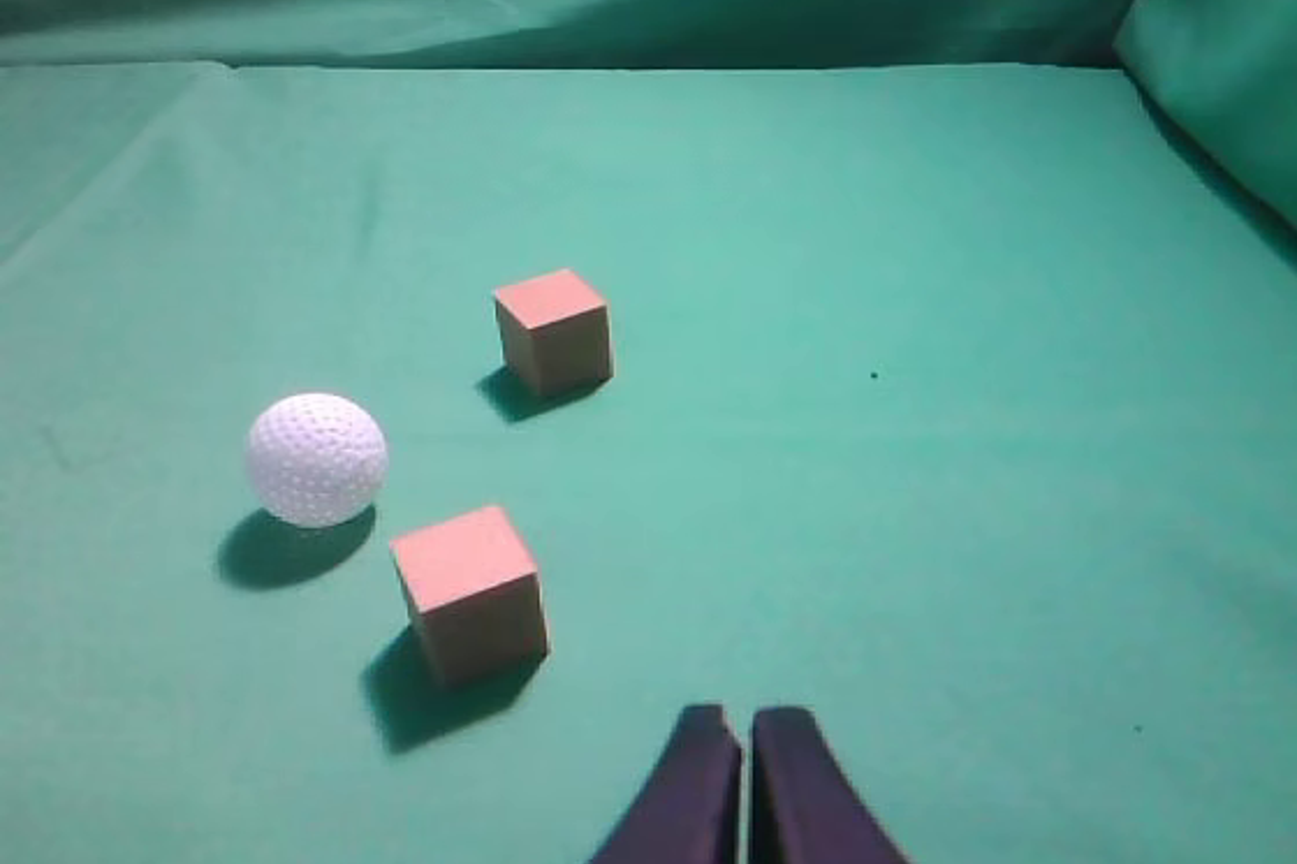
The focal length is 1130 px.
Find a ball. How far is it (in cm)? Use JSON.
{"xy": [316, 457], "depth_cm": 32.2}
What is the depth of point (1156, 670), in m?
0.303
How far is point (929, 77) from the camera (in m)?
0.654
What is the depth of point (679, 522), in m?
0.350
